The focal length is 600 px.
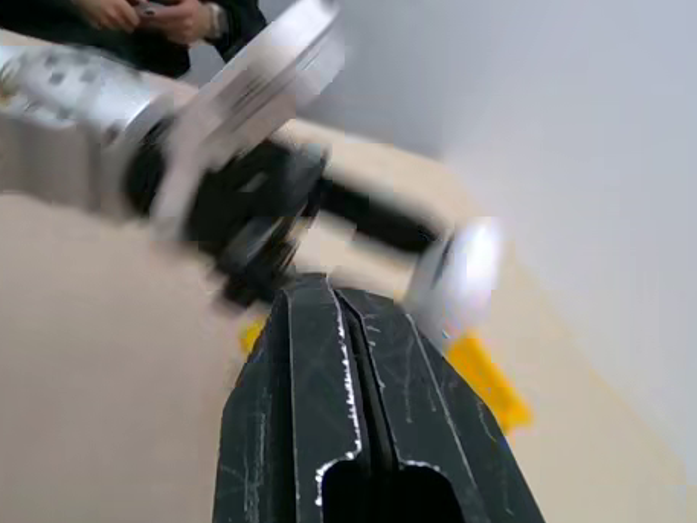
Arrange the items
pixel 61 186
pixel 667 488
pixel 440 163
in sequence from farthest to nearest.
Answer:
pixel 440 163, pixel 667 488, pixel 61 186

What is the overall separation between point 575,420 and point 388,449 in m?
0.554

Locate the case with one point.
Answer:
(464, 275)

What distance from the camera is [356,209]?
264 millimetres

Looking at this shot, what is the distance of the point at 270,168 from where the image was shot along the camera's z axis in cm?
23.4

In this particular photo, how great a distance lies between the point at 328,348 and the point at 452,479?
19 millimetres

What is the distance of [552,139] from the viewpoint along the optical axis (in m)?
0.806

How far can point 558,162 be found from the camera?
79.2cm

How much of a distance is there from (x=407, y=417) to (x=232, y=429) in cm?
1.8

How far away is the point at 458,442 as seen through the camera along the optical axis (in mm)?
63

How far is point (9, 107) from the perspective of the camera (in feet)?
0.748

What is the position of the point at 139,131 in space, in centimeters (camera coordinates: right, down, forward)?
(-8.4, -5.2, 23.6)

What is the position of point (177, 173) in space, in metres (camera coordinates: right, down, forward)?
(-0.067, -0.035, 0.231)

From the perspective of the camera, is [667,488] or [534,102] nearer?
[667,488]

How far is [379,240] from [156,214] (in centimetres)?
9.6

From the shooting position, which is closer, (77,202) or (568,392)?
(77,202)

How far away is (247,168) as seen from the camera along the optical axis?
0.233 meters

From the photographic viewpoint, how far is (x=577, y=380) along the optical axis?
2.050 ft
